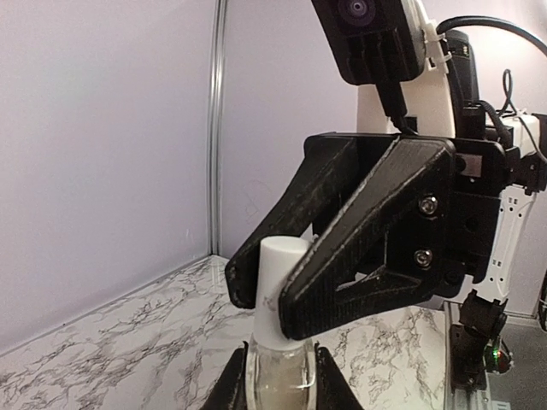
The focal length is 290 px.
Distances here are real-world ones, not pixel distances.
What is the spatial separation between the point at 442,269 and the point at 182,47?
2.729 feet

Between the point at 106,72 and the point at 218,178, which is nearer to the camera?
the point at 106,72

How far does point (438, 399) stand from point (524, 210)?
1.083 feet

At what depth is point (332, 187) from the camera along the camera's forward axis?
0.340 feet

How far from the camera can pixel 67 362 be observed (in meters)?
0.374

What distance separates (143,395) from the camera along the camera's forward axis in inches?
13.80

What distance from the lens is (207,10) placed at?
73.1 centimetres

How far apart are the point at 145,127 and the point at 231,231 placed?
43.2 centimetres

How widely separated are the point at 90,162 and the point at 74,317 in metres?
0.347

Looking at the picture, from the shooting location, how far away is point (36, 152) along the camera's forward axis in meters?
0.415

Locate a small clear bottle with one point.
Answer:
[278, 376]

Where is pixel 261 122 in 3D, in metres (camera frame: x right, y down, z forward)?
(-0.051, -0.251, 0.799)

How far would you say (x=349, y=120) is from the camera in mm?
685

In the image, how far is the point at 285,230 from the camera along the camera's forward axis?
0.284 feet

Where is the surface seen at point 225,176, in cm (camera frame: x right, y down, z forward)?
(-16.9, -10.7, 89.7)

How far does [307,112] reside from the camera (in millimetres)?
730

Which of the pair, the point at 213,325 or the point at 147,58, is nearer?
the point at 213,325

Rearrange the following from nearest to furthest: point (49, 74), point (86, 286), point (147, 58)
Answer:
point (49, 74) < point (86, 286) < point (147, 58)
